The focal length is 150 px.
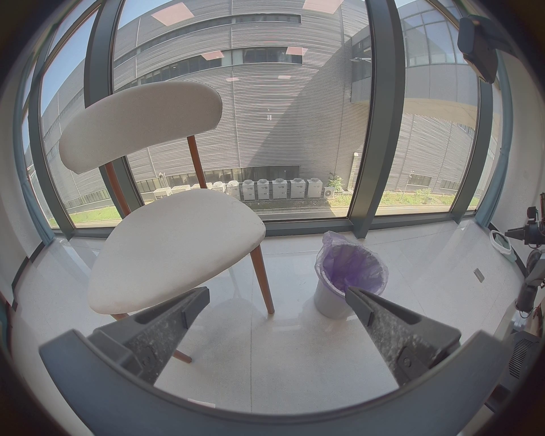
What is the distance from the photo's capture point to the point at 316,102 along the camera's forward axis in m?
0.561

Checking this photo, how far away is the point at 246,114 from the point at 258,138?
127 millimetres

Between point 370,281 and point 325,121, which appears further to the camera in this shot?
point 325,121

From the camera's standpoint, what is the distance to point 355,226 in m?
0.851

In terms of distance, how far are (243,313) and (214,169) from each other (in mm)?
703

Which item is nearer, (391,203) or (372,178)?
(372,178)

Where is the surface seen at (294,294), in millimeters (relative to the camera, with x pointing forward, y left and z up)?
(580, -96, -322)

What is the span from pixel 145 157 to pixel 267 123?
72.0 centimetres

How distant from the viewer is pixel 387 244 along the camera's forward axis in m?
0.779

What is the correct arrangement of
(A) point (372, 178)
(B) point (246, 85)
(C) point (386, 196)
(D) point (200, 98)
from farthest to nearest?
1. (C) point (386, 196)
2. (A) point (372, 178)
3. (B) point (246, 85)
4. (D) point (200, 98)

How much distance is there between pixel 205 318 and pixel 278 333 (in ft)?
0.962

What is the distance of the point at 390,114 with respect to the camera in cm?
45.2

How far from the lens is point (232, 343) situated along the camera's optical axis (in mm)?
422

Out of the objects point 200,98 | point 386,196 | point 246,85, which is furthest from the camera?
point 386,196

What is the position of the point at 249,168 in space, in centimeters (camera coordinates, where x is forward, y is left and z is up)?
(74.9, 11.8, 26.1)

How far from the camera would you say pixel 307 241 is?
0.832m

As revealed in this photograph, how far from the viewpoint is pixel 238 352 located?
39.8 cm

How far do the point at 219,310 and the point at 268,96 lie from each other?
94.4 centimetres

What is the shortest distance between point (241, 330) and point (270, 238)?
20.14 inches

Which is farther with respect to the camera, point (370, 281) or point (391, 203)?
point (391, 203)

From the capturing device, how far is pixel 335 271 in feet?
1.763

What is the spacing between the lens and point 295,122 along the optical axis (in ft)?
2.032

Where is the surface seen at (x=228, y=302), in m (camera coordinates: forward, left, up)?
(0.552, 0.184, -0.351)
